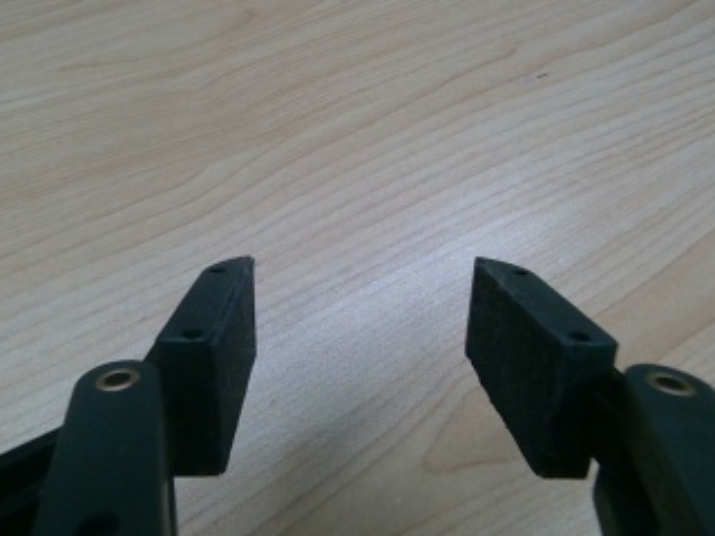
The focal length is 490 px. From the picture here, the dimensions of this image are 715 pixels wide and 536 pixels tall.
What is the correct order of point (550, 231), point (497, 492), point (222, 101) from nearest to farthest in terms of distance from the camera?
point (497, 492) < point (550, 231) < point (222, 101)

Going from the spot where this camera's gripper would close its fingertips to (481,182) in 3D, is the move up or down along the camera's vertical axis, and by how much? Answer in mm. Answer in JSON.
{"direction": "up", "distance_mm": 40}

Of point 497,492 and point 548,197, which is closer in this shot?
point 497,492

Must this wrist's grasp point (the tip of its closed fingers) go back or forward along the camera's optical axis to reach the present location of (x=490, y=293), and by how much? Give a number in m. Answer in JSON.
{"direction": "back", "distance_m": 0.019}

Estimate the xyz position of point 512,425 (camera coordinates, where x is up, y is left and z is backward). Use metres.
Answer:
(-0.027, -0.026, -0.085)

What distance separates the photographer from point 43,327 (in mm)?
145

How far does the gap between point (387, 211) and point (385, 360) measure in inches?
2.26

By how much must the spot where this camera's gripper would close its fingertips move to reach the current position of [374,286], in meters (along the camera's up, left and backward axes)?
(0.001, -0.005, -0.046)

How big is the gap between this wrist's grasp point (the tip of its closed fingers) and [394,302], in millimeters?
45

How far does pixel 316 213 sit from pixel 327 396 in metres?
0.07

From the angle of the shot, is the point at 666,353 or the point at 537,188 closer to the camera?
the point at 666,353

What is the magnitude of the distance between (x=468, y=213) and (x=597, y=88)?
3.86 inches

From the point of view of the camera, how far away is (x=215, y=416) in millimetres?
74

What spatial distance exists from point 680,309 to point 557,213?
0.05 meters

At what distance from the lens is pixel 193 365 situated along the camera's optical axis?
71 mm

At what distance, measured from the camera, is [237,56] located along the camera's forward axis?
223 millimetres

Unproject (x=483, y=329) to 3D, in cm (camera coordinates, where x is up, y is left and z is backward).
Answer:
(-1.2, -2.4, -9.7)

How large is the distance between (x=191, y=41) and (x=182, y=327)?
20.3cm

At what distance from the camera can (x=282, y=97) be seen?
209 millimetres

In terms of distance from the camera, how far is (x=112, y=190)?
0.17 meters

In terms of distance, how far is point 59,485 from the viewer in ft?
0.16

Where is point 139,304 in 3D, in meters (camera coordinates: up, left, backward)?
(-0.012, 0.070, -0.151)

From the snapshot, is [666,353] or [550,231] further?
[550,231]

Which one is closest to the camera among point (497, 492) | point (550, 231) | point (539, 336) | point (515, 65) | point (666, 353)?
point (539, 336)

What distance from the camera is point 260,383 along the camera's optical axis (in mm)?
140

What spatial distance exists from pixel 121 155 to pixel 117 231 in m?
0.04

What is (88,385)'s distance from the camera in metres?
0.06
